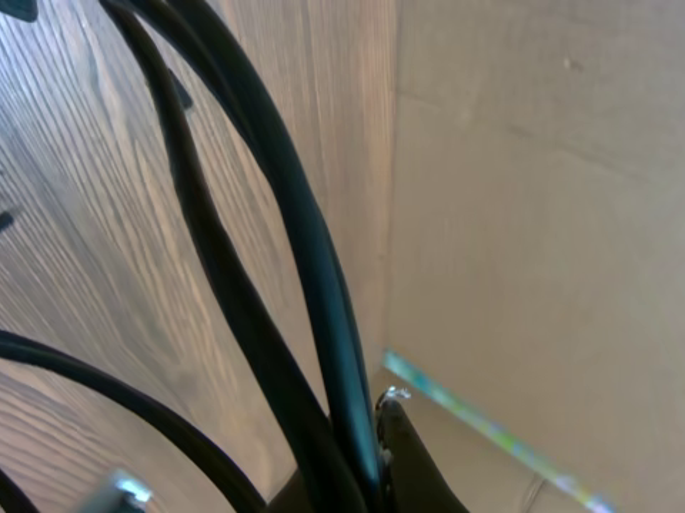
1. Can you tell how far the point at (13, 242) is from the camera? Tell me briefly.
Looks like 36.0 centimetres.
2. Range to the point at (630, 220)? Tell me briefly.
It's roughly 54.2 centimetres from the lens.
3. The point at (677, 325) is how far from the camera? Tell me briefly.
Roughly 58.0 centimetres.
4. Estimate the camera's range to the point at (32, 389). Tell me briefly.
It's roughly 43.0 centimetres from the lens.
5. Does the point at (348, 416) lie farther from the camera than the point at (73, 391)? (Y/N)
N
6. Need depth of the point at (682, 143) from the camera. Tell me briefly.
The point at (682, 143) sits about 45.7 centimetres away.
